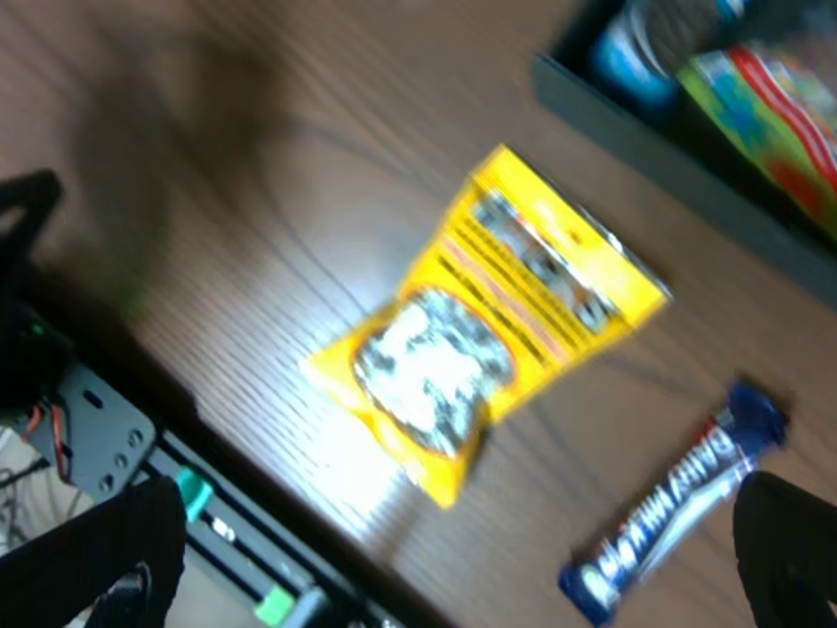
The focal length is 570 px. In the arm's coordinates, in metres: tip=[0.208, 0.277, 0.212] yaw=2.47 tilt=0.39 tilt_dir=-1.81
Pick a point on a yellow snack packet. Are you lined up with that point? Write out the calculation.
Yellow snack packet: at (482, 323)
Going straight down, the gripper lands at: (517, 354)
Error right in the picture ≈ -0.018 m
Error up in the picture ≈ 0.015 m
Picture right, in the arm's axes = (cos(yaw), sin(yaw)) = (cos(2.47), sin(2.47)) = (-0.783, 0.622)
Picture up, in the arm's axes = (-sin(yaw), cos(yaw)) = (-0.622, -0.783)
Move = error right × picture right + error up × picture up = -0.018 × (-0.783, 0.622) + 0.015 × (-0.622, -0.783) = (0.005, -0.023) m
Target = tip + move = (0.208, 0.277) + (0.005, -0.023) = (0.213, 0.254) m
Distance to move = √(0.005² + (-0.023)²) = 0.024 m
Lined up (within 0.02 m)? 0.024 ≥ 0.02, so no
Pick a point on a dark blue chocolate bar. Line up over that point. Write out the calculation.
Dark blue chocolate bar: at (675, 503)
Going straight down, the gripper lands at: (517, 354)
Error right in the picture ≈ 0.080 m
Error up in the picture ≈ -0.075 m
Picture right, in the arm's axes = (cos(yaw), sin(yaw)) = (cos(2.47), sin(2.47)) = (-0.783, 0.622)
Picture up, in the arm's axes = (-sin(yaw), cos(yaw)) = (-0.622, -0.783)
Move = error right × picture right + error up × picture up = 0.080 × (-0.783, 0.622) + (-0.075) × (-0.622, -0.783) = (-0.016, 0.108) m
Target = tip + move = (0.208, 0.277) + (-0.016, 0.108) = (0.192, 0.385) m
Distance to move = √((-0.016)² + 0.108²) = 0.109 m
Lined up already (within 0.02 m)? 0.109 ≥ 0.02, so no
